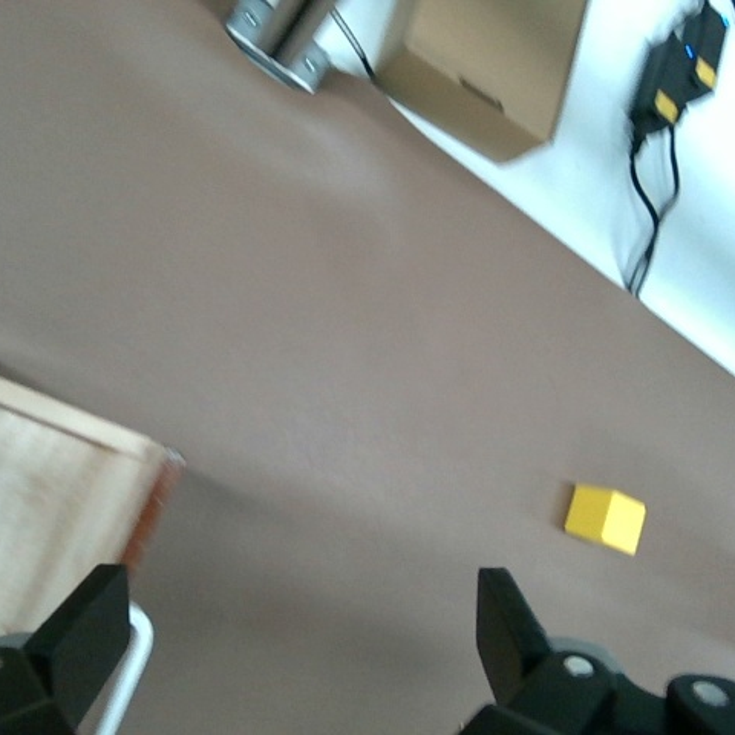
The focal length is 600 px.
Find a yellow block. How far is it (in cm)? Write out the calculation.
Position in the image: (605, 516)
Endpoints: (597, 541), (615, 491)
Apparent size = √((615 − 597)² + (541 − 491)²) = 53 px
Physical size ≈ 5.2 cm
Distance = focal length × physical size / apparent size = 600 × 5.2 / 53 = 58.9 cm
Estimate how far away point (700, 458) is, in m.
0.701
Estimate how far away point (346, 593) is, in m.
0.502
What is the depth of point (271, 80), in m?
0.491
